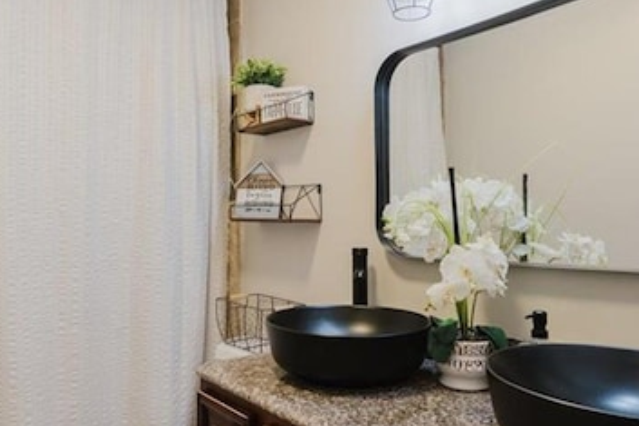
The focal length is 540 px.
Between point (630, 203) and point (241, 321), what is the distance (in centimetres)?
164

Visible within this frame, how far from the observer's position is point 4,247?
1.80 metres

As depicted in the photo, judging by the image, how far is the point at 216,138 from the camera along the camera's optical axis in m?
2.32

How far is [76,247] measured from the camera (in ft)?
6.44

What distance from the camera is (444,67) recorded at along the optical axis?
1.56 meters

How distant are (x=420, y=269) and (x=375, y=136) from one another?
0.45 metres

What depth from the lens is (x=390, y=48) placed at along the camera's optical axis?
1.72 meters

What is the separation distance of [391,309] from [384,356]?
0.40m

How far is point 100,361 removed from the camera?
2016mm

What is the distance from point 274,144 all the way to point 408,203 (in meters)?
0.98

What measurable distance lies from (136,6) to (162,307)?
1.21 metres

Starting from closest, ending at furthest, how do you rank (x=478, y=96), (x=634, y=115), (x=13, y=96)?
(x=634, y=115)
(x=478, y=96)
(x=13, y=96)

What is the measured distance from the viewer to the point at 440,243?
1.41 m

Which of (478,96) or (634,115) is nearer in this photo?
(634,115)

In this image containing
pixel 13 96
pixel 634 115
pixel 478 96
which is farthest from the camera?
pixel 13 96

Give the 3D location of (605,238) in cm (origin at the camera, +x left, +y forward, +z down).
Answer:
(-64, 123, 6)

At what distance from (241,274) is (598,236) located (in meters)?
1.53

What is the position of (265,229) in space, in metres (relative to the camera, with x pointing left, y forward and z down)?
(0.23, 2.28, 0.07)

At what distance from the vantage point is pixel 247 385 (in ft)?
4.28

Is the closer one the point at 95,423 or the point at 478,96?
the point at 478,96

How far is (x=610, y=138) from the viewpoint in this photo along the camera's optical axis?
1229mm

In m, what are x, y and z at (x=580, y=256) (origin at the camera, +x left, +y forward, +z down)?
(-0.60, 1.27, 0.10)

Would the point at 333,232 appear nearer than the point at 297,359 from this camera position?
No
